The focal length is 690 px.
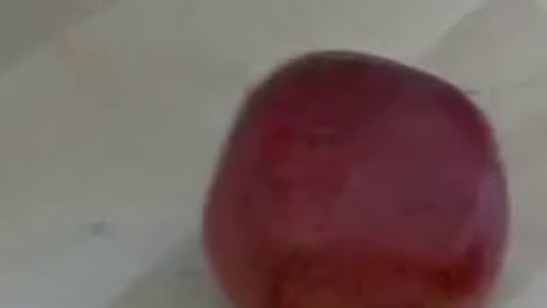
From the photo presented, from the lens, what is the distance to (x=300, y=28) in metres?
0.143

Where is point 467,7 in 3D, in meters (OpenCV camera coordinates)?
(0.042, -0.031, 0.146)

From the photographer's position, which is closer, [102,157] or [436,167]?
[436,167]

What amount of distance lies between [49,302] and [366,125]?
0.206ft

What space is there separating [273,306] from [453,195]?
0.030 meters

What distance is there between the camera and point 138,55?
13.9 centimetres

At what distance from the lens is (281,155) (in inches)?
3.82

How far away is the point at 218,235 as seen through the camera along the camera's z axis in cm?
10.1

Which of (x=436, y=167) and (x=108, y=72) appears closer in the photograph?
(x=436, y=167)

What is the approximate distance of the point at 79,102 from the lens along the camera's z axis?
0.443 feet

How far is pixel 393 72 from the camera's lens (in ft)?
0.346

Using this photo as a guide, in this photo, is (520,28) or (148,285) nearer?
(148,285)

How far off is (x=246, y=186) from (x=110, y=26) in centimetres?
5.8

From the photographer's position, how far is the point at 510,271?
12.4cm

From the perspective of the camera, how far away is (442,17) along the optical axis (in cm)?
14.5

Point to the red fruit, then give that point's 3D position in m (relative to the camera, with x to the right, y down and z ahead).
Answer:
(355, 199), at (0.012, 0.006, 0.094)

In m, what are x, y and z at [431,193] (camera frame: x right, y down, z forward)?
(0.023, 0.006, 0.095)
